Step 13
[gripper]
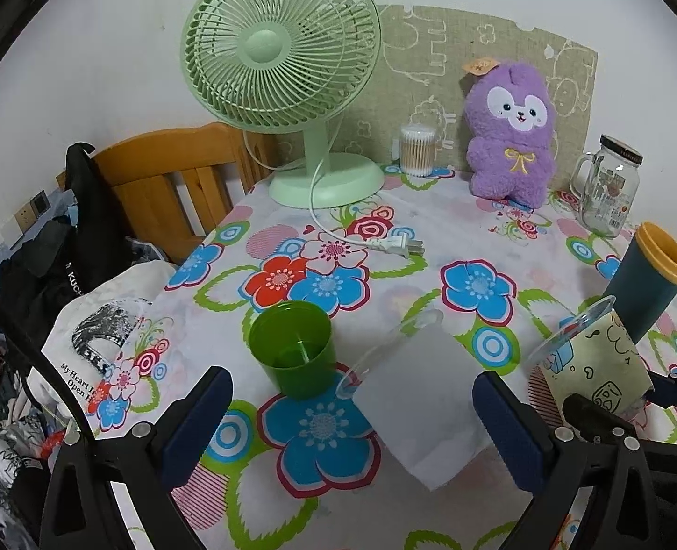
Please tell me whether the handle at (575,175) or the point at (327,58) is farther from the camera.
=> the handle at (575,175)
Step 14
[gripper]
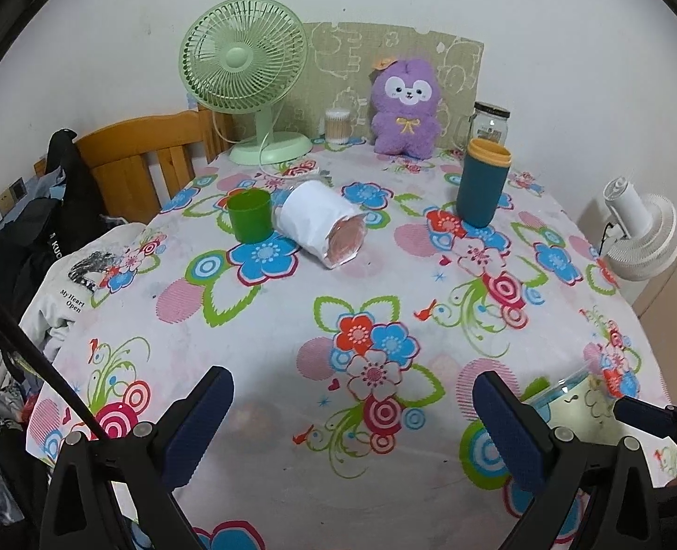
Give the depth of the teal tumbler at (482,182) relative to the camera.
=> roughly 304 millimeters
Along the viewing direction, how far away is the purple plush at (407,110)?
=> roughly 467 millimeters
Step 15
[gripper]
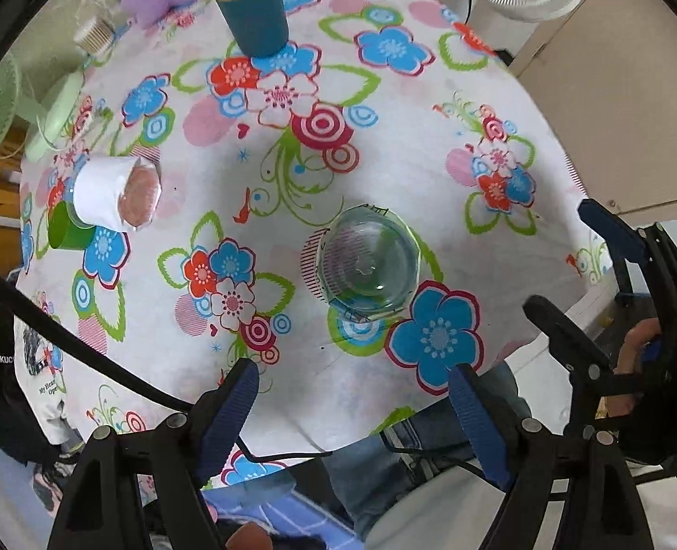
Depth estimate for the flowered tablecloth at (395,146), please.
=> roughly 225 millimeters
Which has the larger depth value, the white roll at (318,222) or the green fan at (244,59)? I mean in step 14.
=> the green fan
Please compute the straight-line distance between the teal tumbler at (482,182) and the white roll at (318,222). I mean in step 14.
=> roughly 207 millimeters
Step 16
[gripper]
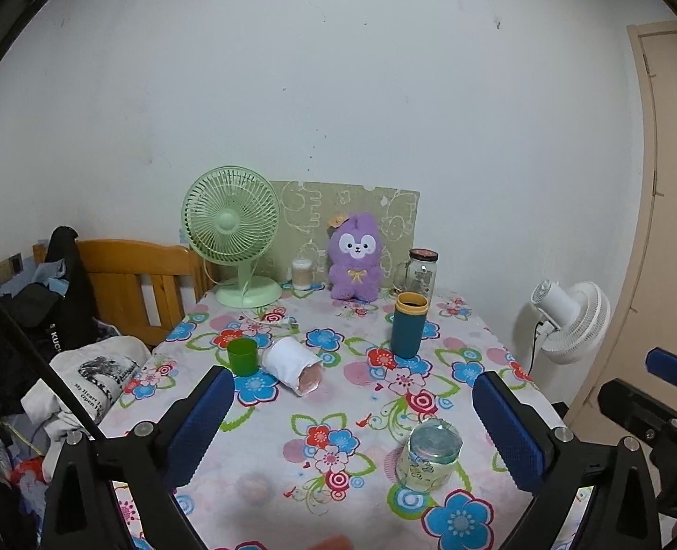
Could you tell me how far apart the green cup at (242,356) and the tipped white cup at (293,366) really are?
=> roughly 88 millimeters
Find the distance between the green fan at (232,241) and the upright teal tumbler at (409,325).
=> roughly 384 millimeters
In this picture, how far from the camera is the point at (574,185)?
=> roughly 720 millimeters
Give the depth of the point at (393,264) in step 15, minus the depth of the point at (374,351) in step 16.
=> -361 millimeters
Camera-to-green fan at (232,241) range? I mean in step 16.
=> roughly 562 millimeters
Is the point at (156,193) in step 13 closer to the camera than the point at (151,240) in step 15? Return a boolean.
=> false
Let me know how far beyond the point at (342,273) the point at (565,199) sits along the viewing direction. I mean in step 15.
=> roughly 65 millimeters
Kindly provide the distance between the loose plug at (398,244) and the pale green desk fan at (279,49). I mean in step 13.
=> roughly 224 millimeters
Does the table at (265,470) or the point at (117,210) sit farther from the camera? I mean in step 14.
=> the point at (117,210)
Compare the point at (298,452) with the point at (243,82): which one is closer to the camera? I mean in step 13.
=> the point at (298,452)
